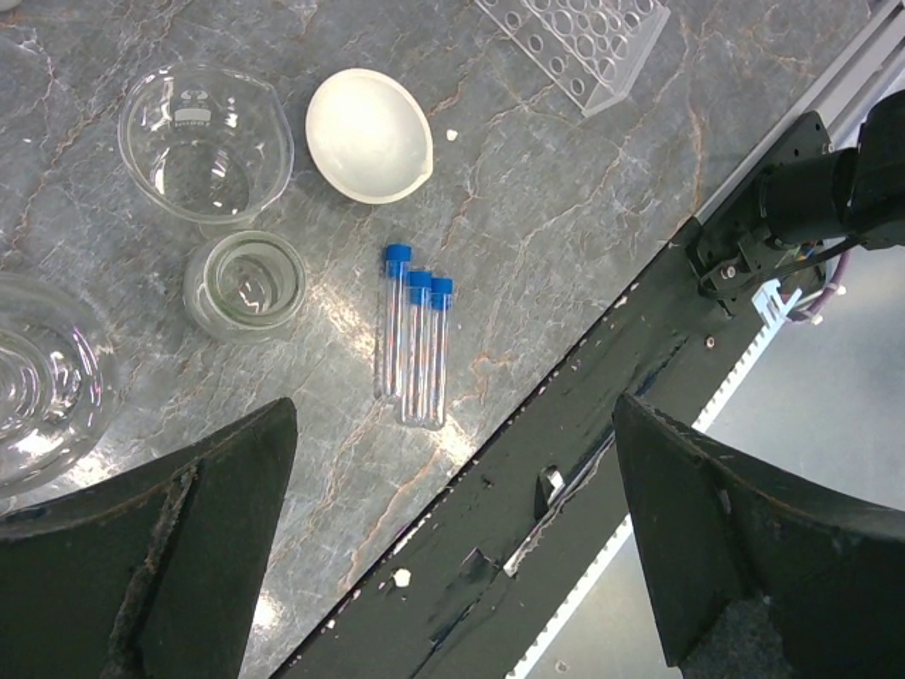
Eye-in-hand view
Hey, how wide's the white dish @ column 365, row 126?
=> 6.5 centimetres
Tell me how far into the scene the white dish @ column 365, row 126 sits, measured from the camera.
=> 27.9 centimetres
